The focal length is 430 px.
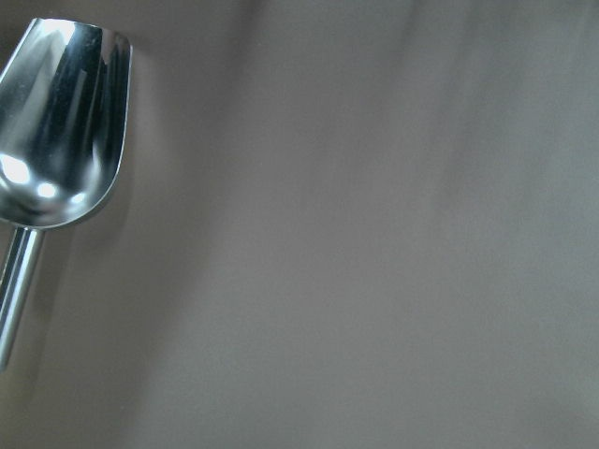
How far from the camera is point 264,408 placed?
0.331m

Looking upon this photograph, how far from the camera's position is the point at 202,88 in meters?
0.311

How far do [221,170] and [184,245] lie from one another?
6.2 cm

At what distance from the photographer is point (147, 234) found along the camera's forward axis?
320 millimetres

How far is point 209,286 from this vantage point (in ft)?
1.061

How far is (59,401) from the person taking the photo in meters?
0.329

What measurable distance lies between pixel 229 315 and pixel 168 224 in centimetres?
8.2

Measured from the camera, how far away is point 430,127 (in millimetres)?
315

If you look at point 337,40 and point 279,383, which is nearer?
point 337,40

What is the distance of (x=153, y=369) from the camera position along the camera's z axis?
0.328 m

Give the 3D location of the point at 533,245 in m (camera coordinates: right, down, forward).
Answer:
(0.174, 0.017, 0.323)

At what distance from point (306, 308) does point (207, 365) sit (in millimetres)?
87

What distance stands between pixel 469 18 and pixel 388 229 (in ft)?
0.530

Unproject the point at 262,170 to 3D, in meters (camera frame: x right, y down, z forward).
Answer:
(-0.028, -0.038, 0.317)

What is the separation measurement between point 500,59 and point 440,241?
13.8cm

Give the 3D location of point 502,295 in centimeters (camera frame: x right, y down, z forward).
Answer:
(15.2, 5.4, 32.6)

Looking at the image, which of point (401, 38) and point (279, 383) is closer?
point (401, 38)

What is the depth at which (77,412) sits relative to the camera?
1.083 feet

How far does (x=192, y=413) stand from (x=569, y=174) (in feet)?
1.101

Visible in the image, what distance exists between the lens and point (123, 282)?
0.322m
